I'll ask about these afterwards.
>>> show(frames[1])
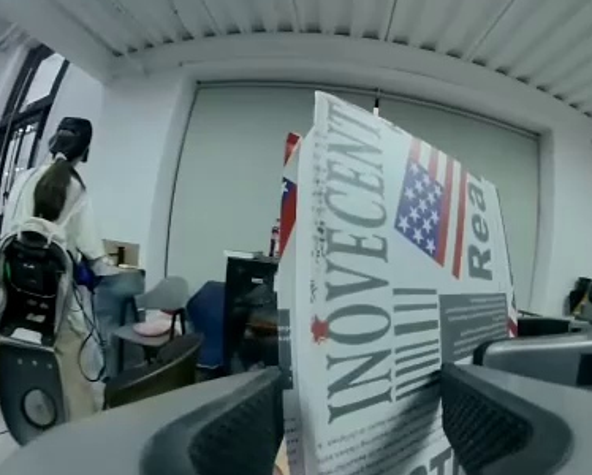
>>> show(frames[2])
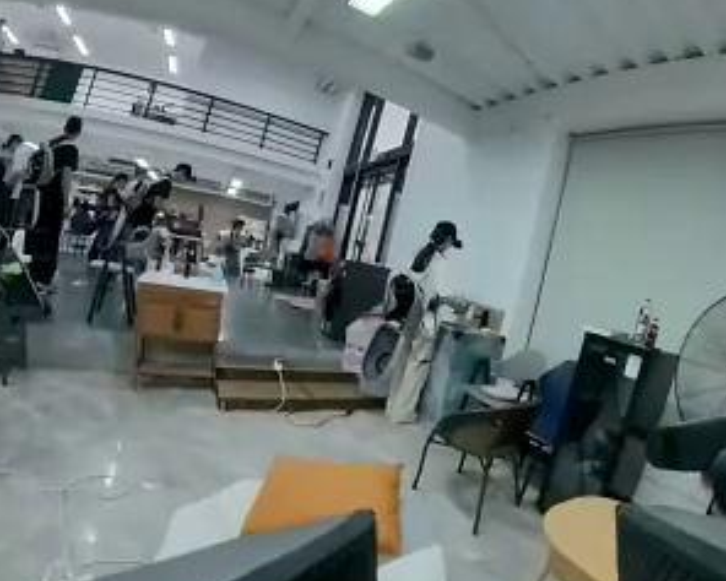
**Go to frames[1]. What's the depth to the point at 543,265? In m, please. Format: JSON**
{"value_m": 1.39}

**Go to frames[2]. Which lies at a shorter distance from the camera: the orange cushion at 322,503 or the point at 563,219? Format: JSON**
{"value": "orange cushion at 322,503"}

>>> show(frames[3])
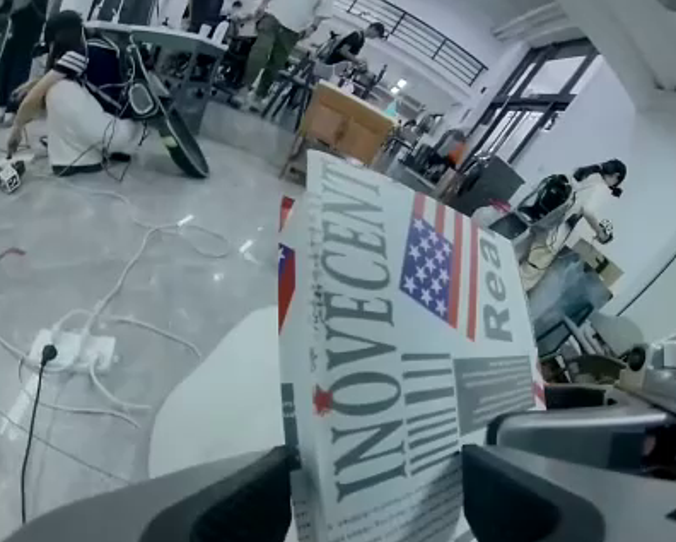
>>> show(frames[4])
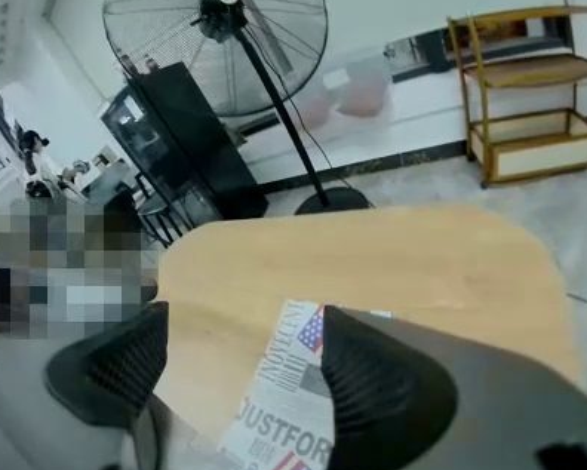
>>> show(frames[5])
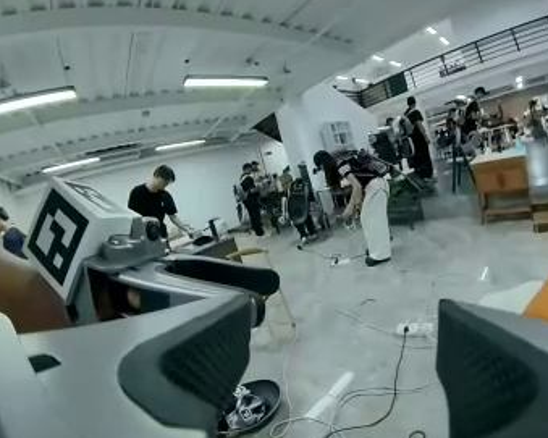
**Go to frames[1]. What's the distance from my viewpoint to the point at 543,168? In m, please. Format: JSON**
{"value_m": 1.45}

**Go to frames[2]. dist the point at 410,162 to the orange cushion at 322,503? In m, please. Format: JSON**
{"value_m": 4.21}

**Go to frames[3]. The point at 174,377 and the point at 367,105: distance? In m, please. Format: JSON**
{"value_m": 1.90}

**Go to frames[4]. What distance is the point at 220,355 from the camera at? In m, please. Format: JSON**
{"value_m": 0.38}

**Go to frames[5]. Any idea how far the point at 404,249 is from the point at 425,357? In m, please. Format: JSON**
{"value_m": 1.55}

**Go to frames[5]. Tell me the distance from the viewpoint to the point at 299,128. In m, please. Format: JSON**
{"value_m": 4.46}

